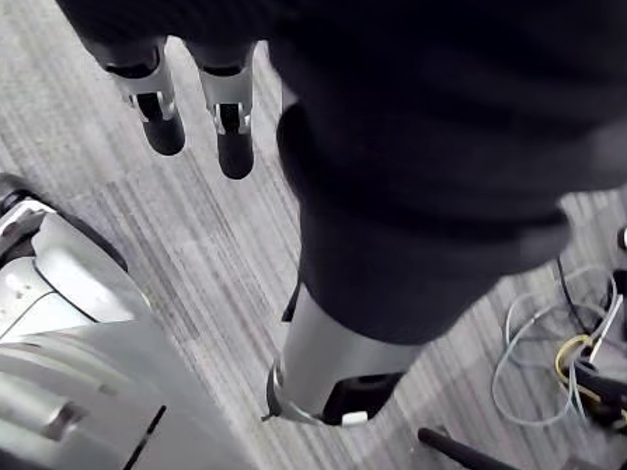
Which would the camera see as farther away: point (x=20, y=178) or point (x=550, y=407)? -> point (x=550, y=407)
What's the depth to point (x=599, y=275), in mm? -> 1015
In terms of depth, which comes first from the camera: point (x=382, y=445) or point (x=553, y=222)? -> point (x=553, y=222)
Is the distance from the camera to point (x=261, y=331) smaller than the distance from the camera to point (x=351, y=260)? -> Nope.
